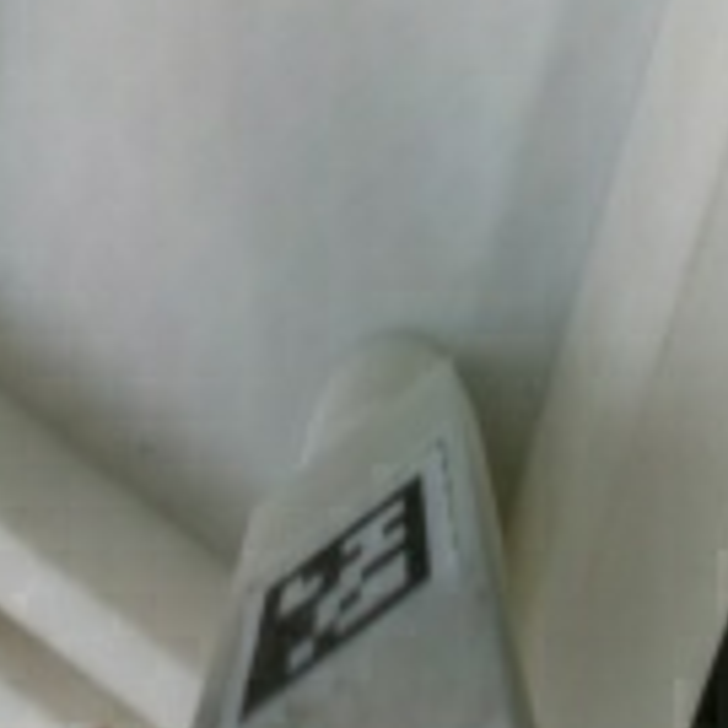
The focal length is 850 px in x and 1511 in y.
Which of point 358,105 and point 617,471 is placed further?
point 358,105

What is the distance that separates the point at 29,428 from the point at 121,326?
1.8cm

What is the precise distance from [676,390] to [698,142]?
20 millimetres

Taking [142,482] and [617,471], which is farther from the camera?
[142,482]

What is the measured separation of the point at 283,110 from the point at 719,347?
72 mm

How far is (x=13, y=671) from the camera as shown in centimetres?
12.8

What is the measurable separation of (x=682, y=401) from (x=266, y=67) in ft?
0.237

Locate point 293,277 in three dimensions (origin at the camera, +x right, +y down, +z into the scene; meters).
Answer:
(-0.012, -0.008, 0.146)

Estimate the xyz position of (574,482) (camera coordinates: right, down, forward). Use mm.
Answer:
(30, 10, 121)

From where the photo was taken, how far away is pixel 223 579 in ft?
0.485

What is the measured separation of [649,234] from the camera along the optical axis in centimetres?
11.6

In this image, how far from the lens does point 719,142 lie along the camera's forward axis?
11.4cm

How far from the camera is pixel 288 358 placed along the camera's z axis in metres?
0.147

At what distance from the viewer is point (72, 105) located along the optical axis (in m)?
0.143

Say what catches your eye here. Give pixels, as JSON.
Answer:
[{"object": "leg", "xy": [342, 639]}]

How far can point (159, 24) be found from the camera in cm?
14.1

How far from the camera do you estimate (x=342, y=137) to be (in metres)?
0.142
